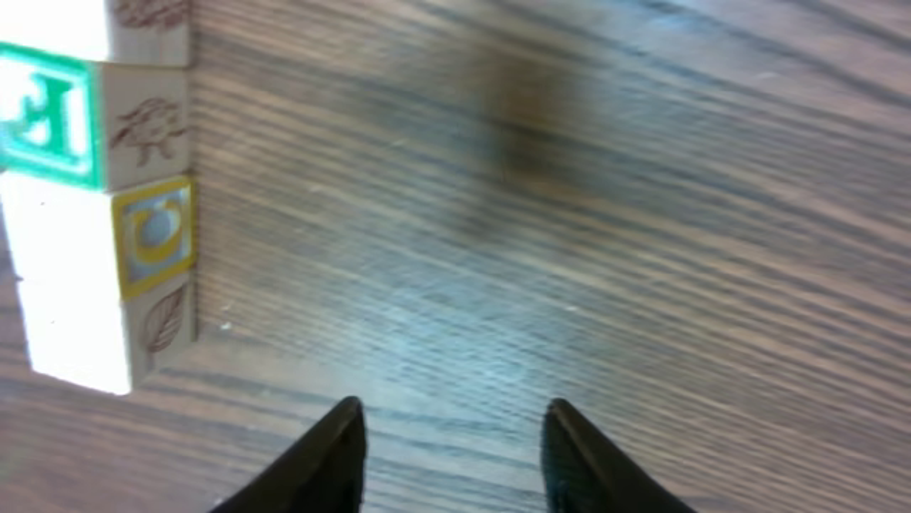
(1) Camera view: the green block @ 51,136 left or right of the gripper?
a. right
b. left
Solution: b
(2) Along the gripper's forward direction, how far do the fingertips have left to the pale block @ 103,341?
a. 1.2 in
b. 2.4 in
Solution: a
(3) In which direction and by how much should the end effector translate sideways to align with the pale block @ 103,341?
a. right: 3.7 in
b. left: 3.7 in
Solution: b
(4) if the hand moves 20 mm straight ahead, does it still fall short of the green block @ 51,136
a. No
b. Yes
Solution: b
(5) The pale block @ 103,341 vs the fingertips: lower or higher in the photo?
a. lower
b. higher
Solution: b
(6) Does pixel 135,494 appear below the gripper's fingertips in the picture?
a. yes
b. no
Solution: a
